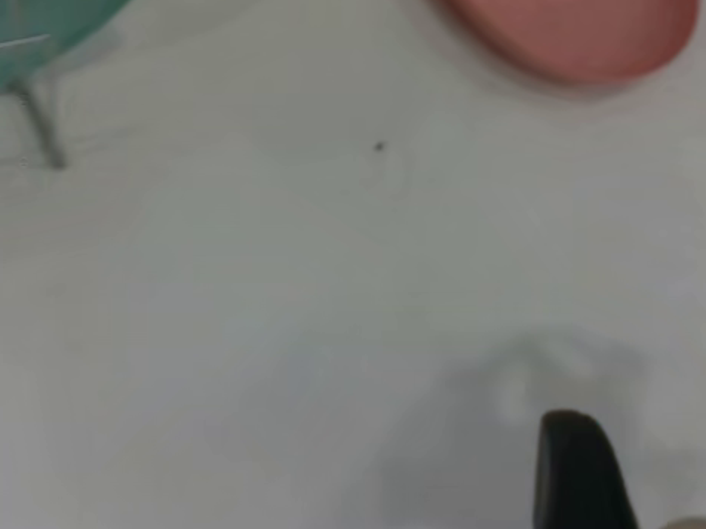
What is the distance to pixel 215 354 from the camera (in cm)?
33.5

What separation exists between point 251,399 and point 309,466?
0.03 m

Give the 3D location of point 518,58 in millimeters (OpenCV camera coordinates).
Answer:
(76, -95, 417)

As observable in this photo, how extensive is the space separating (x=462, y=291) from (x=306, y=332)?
7.1 cm

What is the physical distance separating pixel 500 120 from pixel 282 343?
0.15 metres

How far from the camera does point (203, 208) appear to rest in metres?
0.35

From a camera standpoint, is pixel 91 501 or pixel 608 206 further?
pixel 608 206

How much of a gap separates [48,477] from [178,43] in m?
0.17

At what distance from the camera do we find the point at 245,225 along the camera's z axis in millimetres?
354

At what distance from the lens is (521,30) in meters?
0.43

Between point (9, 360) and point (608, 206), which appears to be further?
point (608, 206)

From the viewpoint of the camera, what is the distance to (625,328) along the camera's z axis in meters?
0.41

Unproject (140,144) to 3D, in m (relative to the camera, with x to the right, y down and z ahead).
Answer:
(-0.081, -0.046, 0.351)

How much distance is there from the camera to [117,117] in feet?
1.15

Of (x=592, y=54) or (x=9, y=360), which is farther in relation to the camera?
(x=592, y=54)

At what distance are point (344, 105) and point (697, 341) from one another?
0.20m

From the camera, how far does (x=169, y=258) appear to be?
0.34 m

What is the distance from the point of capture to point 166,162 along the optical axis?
35.2 cm

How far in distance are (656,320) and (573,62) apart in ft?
0.43

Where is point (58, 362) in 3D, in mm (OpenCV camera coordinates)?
(-100, 34, 317)

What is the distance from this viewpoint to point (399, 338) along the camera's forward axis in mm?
360
